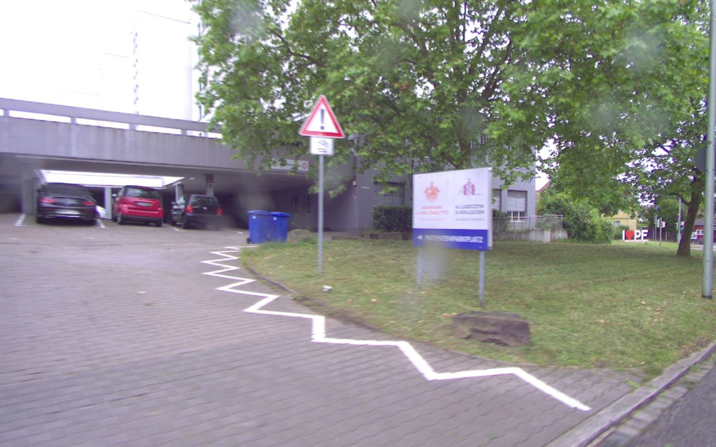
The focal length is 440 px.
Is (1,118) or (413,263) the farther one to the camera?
(1,118)

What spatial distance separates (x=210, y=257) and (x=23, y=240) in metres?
4.91

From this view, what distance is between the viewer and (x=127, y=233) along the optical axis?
50.7 ft

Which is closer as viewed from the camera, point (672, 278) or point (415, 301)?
point (415, 301)

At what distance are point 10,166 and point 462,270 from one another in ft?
85.5

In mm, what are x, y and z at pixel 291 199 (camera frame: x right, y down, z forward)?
(-4766, -1689, 32288)

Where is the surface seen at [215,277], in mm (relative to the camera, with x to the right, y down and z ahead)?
(-2617, 960, 8214)

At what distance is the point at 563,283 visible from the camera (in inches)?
371

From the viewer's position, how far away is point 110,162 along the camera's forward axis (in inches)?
747

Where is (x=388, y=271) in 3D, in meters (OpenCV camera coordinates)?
(0.66, 0.99, 9.43)

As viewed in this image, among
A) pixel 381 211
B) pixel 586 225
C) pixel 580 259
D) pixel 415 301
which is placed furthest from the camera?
pixel 586 225

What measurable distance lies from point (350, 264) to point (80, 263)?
529 cm

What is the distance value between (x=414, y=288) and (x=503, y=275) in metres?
3.42

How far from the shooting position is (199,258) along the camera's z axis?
10.2m

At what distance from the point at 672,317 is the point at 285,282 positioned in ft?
20.3

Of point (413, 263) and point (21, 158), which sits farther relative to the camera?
point (21, 158)

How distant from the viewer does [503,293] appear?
787 cm

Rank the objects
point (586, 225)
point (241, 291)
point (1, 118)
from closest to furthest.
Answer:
point (241, 291) < point (1, 118) < point (586, 225)

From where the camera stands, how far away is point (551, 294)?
8.10 m

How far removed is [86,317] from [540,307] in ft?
21.0

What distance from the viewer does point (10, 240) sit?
11015 millimetres

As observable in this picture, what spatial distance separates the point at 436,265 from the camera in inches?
435

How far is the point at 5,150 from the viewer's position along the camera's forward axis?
54.8 ft
